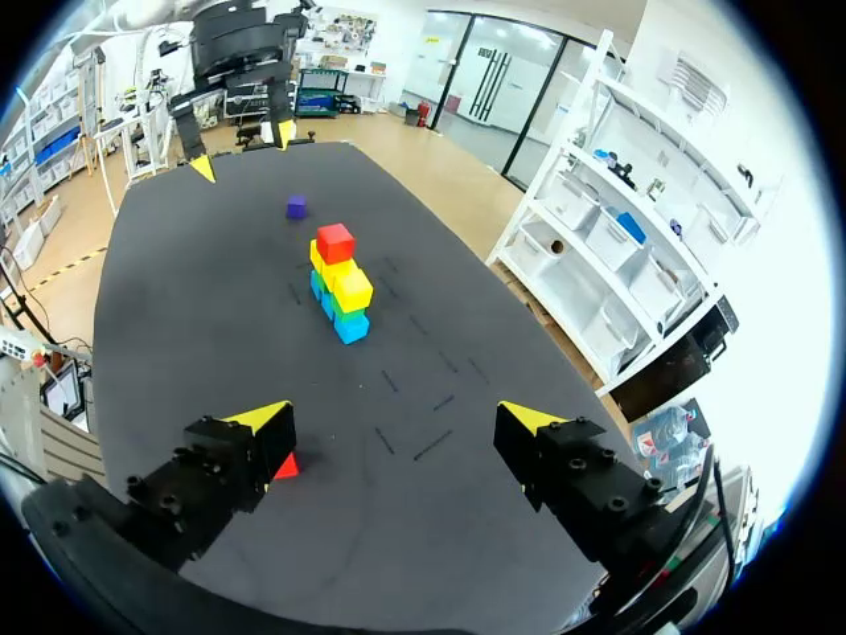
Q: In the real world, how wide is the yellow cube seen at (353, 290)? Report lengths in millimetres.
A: 39 millimetres.
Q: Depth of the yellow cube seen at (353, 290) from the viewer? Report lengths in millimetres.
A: 277 millimetres.
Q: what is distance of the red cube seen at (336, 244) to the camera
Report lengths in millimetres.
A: 269 millimetres.
